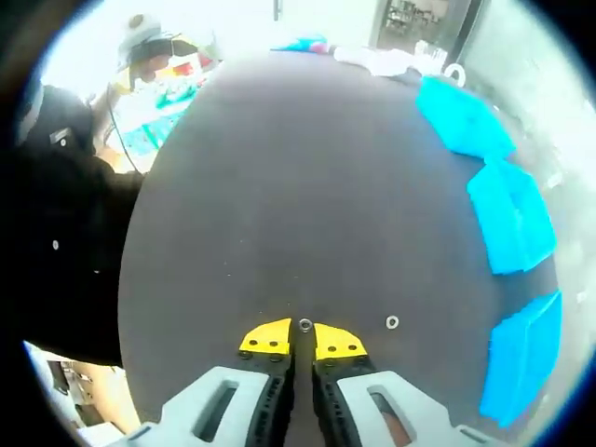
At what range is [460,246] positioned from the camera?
146 millimetres

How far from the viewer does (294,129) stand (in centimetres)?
18.5

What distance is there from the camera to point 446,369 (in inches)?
4.10

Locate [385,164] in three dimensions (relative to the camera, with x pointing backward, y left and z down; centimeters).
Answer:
(-17.4, -7.4, -6.3)

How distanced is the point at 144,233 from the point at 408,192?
0.814ft

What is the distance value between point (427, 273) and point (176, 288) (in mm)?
199

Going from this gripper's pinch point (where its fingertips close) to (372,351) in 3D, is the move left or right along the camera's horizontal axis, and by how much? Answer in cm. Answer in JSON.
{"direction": "right", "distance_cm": 3.4}

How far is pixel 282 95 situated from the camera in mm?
212

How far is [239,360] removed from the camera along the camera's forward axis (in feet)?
0.199

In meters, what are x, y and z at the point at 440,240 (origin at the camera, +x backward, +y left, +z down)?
(-0.147, -0.117, 0.010)

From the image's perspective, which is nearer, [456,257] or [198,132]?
[456,257]

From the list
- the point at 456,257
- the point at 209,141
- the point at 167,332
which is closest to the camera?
the point at 167,332

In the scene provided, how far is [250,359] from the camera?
0.205 feet

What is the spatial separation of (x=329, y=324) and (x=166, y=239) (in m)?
0.146

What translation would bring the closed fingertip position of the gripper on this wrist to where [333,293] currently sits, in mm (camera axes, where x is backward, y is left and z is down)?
(-1, -6, -12)

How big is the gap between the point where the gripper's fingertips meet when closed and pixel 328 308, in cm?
0.4

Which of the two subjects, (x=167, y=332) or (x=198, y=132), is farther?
(x=198, y=132)

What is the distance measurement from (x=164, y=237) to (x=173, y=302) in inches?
2.20

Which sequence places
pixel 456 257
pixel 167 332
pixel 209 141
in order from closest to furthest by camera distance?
pixel 167 332
pixel 456 257
pixel 209 141

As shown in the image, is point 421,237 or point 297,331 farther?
point 421,237

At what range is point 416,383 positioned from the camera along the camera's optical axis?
0.334 feet

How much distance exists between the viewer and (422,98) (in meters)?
0.209

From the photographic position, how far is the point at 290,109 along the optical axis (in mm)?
200

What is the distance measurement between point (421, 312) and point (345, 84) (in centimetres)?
30.3

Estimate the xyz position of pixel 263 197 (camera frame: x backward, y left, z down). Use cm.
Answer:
(-15.4, 3.6, -2.6)

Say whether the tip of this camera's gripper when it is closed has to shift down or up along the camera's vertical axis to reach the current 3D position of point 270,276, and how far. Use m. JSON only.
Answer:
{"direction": "up", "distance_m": 0.024}

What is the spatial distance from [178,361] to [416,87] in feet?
1.685
